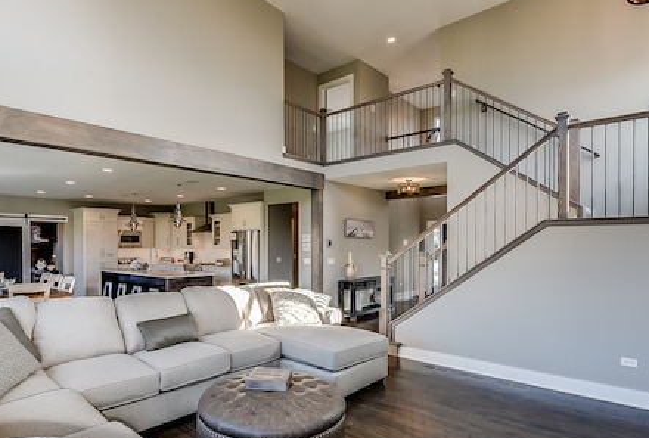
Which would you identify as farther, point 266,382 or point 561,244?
point 561,244

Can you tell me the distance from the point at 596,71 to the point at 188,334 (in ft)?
21.3

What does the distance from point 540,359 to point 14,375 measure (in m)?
4.71

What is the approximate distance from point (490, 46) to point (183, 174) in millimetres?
5525

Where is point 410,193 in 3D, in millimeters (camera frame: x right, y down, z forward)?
(1670, -484, 8181)

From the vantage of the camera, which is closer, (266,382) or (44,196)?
(266,382)

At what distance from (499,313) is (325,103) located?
246 inches

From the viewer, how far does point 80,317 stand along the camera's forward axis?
3121 mm

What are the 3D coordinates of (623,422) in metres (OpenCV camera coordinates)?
(2.45, 1.70, 3.51)

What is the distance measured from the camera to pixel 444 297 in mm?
4916

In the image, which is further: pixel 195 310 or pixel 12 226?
pixel 12 226

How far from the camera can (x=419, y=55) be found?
8641 mm

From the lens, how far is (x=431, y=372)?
15.0 feet

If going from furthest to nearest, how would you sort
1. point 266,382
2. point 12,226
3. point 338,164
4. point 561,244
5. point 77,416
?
point 12,226 > point 338,164 > point 561,244 > point 266,382 > point 77,416

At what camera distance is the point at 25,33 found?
3.61 m

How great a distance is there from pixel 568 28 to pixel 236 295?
616cm

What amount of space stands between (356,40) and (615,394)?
22.1ft

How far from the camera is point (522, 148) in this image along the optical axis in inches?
257

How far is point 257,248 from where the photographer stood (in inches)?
325

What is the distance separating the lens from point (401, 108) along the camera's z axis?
9.84 m

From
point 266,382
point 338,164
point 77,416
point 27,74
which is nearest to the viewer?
point 77,416

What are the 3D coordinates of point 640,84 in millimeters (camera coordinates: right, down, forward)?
(4111, -1749, 5796)

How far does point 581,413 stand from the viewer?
3653mm
